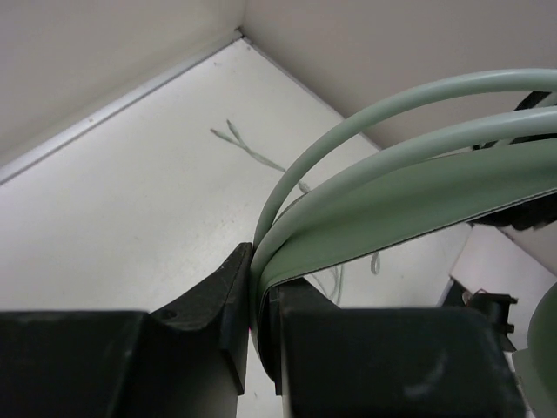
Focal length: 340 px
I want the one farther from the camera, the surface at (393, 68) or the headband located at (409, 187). surface at (393, 68)
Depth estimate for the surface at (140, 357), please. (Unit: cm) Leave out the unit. 3.7
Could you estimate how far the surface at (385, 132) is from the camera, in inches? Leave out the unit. 31.7
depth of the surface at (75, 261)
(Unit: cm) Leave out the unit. 51.4
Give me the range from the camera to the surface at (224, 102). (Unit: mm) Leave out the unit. 715
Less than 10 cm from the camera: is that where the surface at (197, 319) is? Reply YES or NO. YES
